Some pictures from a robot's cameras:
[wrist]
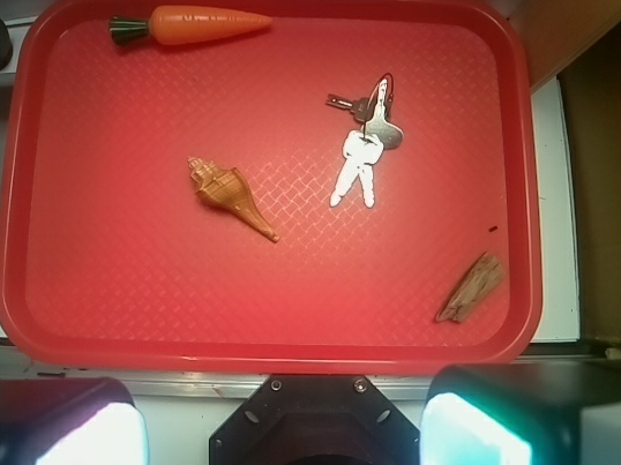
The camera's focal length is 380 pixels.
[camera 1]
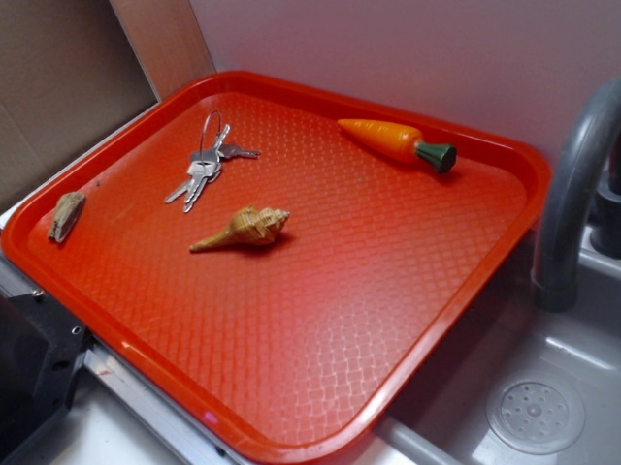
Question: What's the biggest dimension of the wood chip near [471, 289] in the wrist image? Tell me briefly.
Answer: Looks like 6.2 centimeters.

